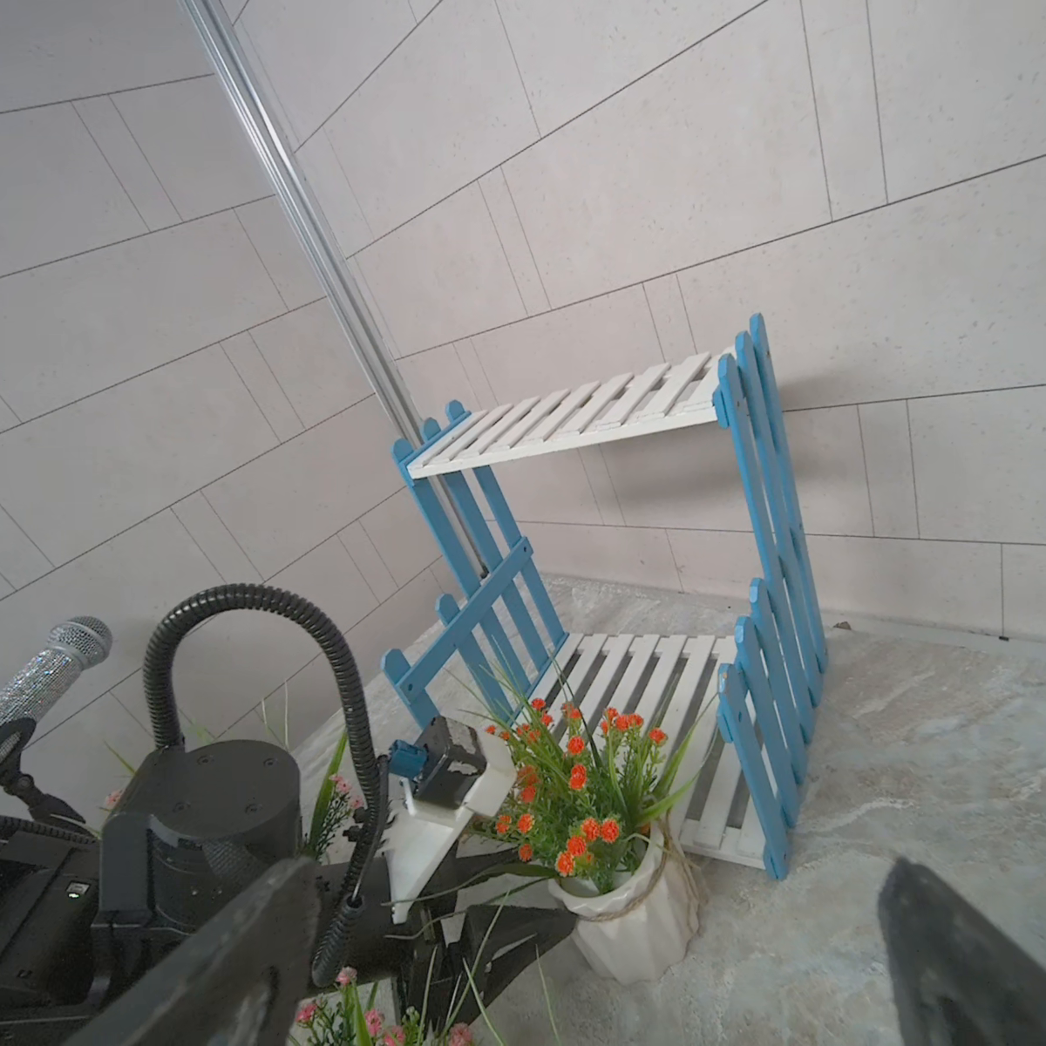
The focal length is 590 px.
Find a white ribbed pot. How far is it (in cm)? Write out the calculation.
Position in the image: (631, 946)
Edge pixels: (576, 941), (694, 893)
Span in the image = √((694 − 576)² + (941 − 893)²) = 127 px
True span ≈ 8.1 cm
Depth = focal length × true span ÷ span in the image = 590 × 8.1 ÷ 127 = 37.6 cm
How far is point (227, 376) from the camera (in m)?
0.757
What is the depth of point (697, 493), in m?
0.637
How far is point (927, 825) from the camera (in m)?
0.392
